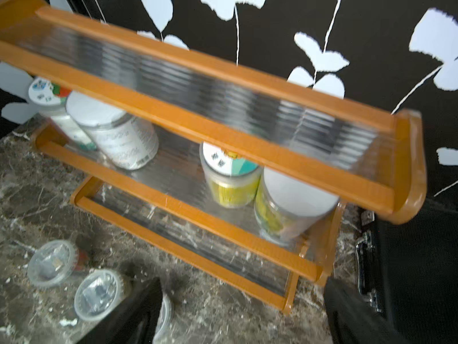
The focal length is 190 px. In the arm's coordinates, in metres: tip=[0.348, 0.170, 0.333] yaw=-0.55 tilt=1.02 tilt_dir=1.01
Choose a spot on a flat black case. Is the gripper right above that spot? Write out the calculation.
Flat black case: pixel (429, 268)
Spot straight below the gripper: (237, 300)
Error right in the picture ≈ 0.348 m
Error up in the picture ≈ 0.050 m
Picture right, in the arm's axes = (cos(yaw), sin(yaw)) = (cos(-0.55), sin(-0.55)) = (0.853, -0.523)
Picture up, in the arm's axes = (-sin(yaw), cos(yaw)) = (0.523, 0.853)
Move = error right × picture right + error up × picture up = 0.348 × (0.853, -0.523) + 0.050 × (0.523, 0.853) = (0.323, -0.139) m
New position = tip + move = (0.348, 0.170) + (0.323, -0.139) = (0.671, 0.031) m
Distance to move = √(0.323² + (-0.139)²) = 0.352 m
Lined up (within 0.02 m)? 0.352 ≥ 0.02, so no
